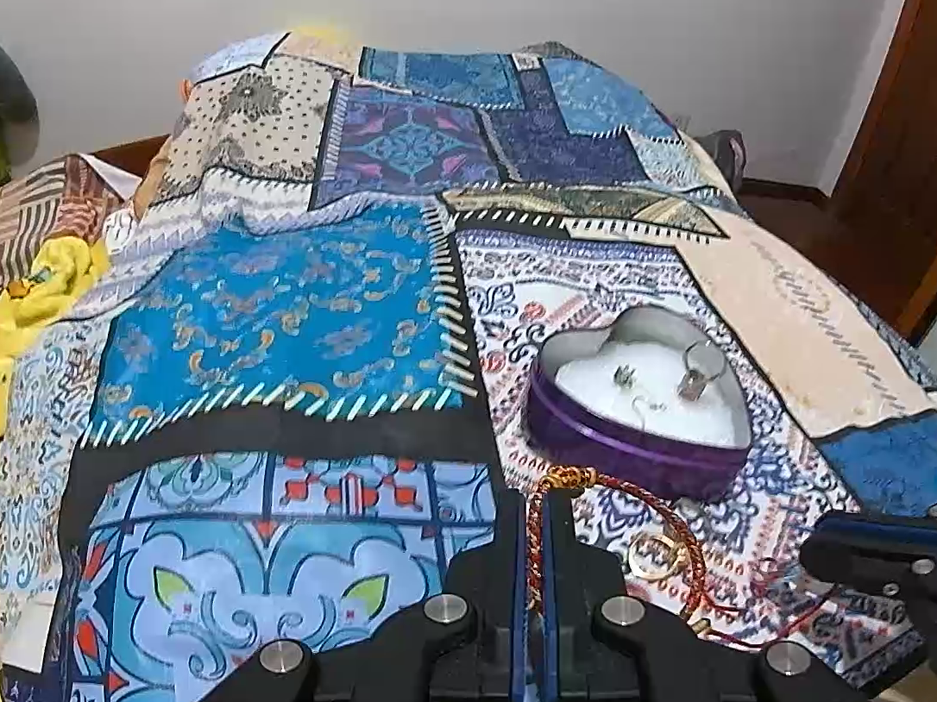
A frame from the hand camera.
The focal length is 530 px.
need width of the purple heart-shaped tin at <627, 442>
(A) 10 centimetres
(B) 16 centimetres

A

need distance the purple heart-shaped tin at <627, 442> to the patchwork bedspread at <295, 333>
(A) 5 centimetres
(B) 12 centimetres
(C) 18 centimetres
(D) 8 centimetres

C

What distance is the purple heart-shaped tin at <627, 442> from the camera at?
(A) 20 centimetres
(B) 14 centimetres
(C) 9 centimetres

A

